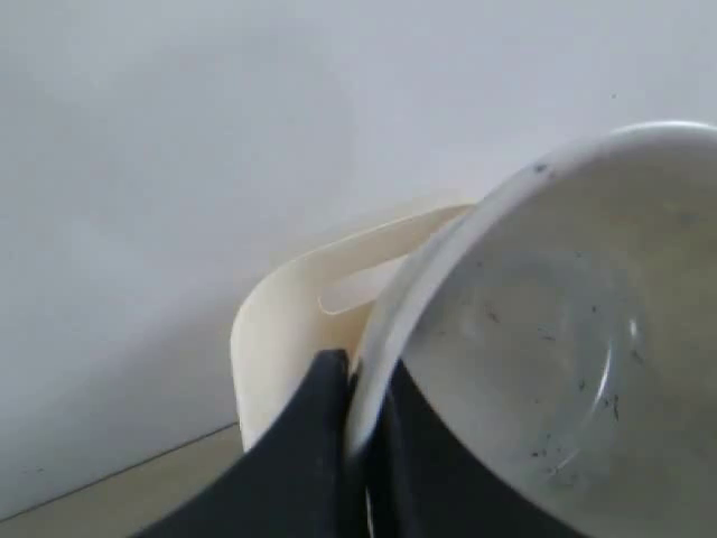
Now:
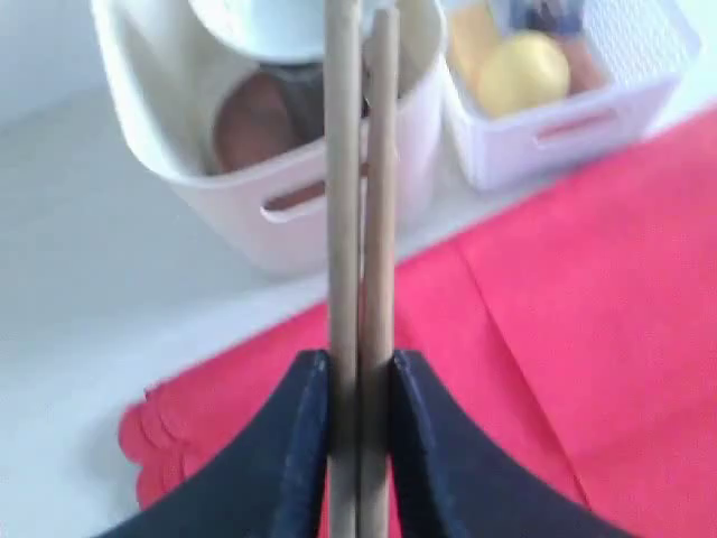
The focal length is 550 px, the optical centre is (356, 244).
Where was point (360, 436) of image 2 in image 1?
moved
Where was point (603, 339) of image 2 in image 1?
out of view
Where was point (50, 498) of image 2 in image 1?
out of view
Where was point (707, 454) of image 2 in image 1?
out of view
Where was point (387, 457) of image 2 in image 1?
on the gripper
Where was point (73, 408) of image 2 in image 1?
out of view
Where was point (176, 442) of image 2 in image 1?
out of view
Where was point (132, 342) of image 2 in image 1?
out of view
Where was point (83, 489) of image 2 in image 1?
out of view
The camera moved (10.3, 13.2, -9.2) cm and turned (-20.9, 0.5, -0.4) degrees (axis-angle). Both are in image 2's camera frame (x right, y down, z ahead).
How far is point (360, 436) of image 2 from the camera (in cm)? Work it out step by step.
In image 1: it moved, so can't triangulate
Depth: about 11.2 cm
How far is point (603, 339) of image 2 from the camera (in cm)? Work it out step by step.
In image 1: out of view, so can't triangulate
Depth: about 34.7 cm
